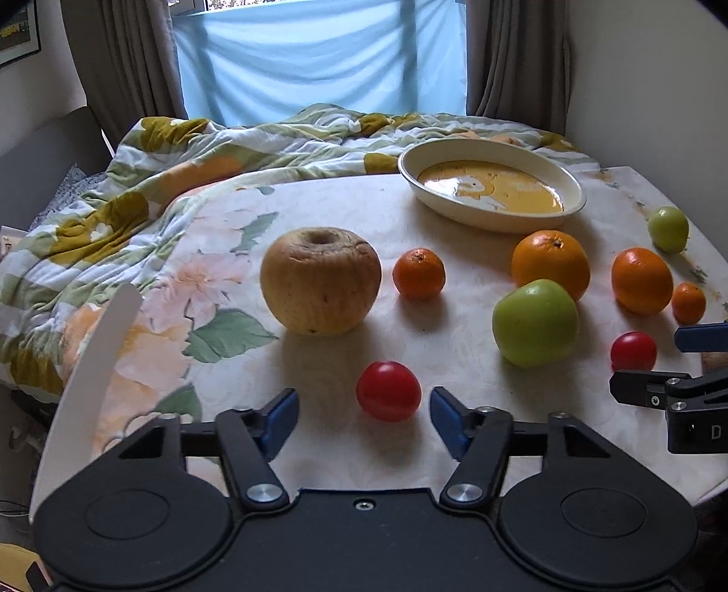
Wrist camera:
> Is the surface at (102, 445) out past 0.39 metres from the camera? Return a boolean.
False
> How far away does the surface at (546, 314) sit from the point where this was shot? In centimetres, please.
Its depth is about 16.2 centimetres.
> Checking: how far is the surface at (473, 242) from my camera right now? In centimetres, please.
The surface at (473, 242) sits about 27.1 centimetres away.
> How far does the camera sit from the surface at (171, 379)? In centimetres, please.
About 19.7 centimetres.
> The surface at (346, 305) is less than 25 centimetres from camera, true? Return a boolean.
True
